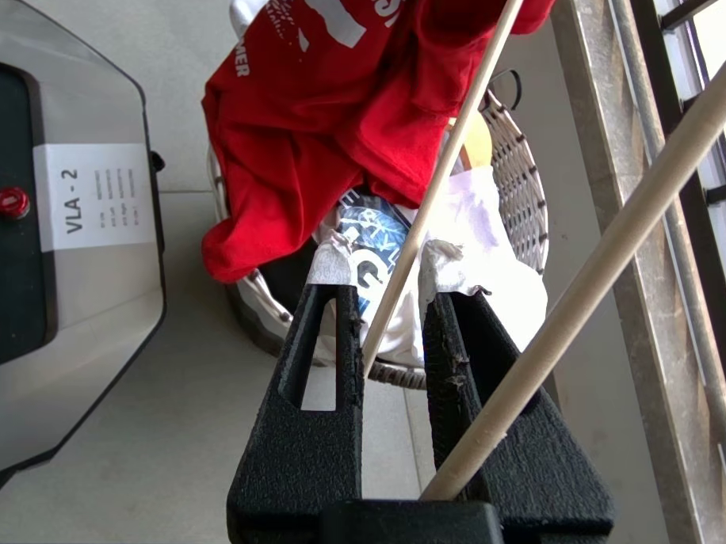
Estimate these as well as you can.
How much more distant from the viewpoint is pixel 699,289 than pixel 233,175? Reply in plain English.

My estimate is 29 cm.

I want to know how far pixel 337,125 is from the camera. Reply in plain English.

43 cm or so.

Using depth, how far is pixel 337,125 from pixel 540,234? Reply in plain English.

About 27 cm, straight-line.

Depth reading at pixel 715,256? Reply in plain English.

Close to 70 cm.

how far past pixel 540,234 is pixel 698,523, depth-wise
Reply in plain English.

My estimate is 10 cm.

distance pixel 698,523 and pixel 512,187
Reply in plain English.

50 cm or so.

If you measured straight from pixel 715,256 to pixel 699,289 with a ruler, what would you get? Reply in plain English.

Somewhere around 5 cm.

